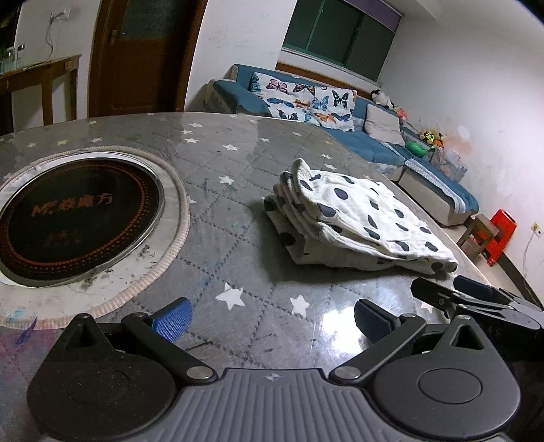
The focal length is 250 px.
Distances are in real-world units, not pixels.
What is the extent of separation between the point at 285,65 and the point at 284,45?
439 millimetres

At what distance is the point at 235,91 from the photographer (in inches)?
56.91

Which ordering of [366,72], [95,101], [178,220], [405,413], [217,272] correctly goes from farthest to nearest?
1. [366,72]
2. [95,101]
3. [178,220]
4. [217,272]
5. [405,413]

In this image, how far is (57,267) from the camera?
0.167m

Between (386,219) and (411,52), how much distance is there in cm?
375.1

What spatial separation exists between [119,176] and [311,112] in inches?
83.96

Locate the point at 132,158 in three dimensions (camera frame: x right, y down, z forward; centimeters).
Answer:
(-21.5, -12.4, 32.8)

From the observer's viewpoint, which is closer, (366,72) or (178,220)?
(178,220)

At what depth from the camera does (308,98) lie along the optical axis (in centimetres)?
200.8

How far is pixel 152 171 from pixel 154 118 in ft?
0.792

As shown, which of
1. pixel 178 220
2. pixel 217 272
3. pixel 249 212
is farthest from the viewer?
pixel 249 212

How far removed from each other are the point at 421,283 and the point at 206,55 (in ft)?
7.276

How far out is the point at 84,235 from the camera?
0.205m

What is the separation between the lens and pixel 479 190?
2.083 meters

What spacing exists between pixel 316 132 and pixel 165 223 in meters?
0.535

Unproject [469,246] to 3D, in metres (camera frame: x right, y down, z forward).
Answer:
(1.722, 0.059, 1.742)

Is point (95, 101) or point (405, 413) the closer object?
point (405, 413)

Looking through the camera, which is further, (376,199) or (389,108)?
(389,108)

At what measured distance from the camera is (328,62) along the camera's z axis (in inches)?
98.10

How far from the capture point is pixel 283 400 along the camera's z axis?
5.2cm

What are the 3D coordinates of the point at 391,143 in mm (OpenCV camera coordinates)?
(1316, -1078, 2472)

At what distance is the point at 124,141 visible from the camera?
1.179 ft

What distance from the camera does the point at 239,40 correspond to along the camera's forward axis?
1.622 m
